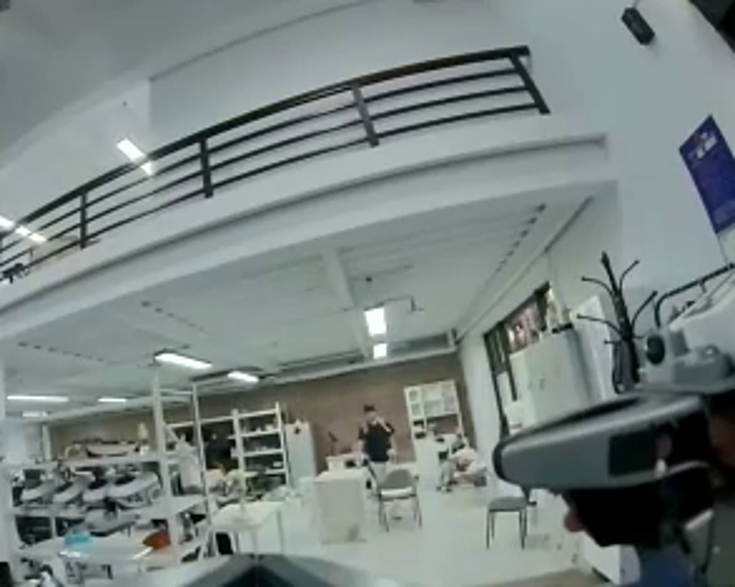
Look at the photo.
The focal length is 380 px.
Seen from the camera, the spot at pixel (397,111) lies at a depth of 2.91 m.
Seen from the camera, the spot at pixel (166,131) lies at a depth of 3.25 m.
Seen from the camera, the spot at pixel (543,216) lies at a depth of 3.44 m.
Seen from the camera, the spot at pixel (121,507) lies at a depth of 2.10 m.
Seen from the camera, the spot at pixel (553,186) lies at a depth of 2.50 m.
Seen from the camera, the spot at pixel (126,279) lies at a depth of 2.45 m.
